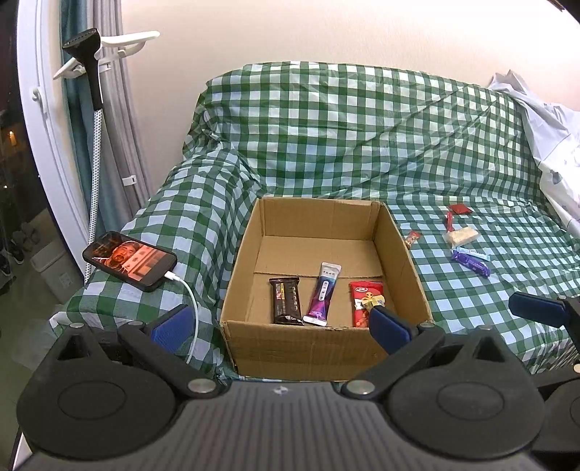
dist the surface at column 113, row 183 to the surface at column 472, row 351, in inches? Around 39.9 in
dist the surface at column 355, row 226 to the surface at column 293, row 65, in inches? Around 22.1 in
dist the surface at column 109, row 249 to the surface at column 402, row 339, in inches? Around 16.6 in
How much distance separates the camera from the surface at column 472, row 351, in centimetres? Around 6.4 cm
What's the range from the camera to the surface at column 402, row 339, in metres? Around 0.096 m
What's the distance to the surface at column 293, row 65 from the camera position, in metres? Around 0.733 m
